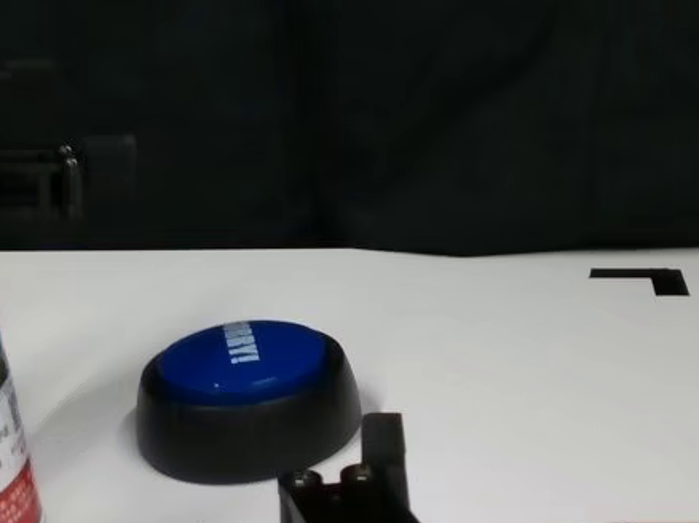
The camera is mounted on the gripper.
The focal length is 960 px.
distance from the point at <532, 149> to the point at <621, 243>? I need it in mm.
Roughly 76mm
The point at <379, 10> and the point at <351, 383>: which one is nearer to the camera?
The point at <351, 383>
From where this photo was taken, how far away is the point at <667, 292>? I need it in mm.
Roughly 491mm
